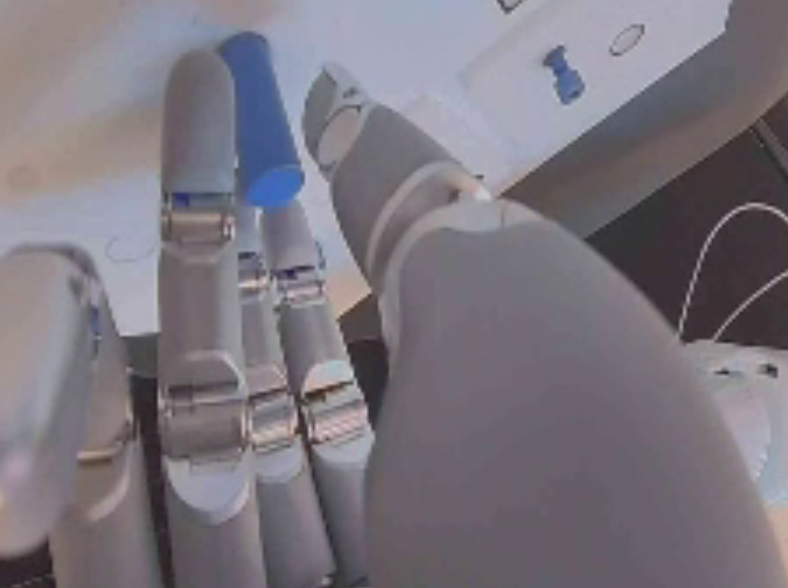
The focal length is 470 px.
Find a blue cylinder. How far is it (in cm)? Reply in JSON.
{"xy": [267, 166], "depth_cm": 11.4}
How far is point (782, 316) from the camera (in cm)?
61.9
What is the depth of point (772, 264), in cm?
62.5
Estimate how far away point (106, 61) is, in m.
0.11
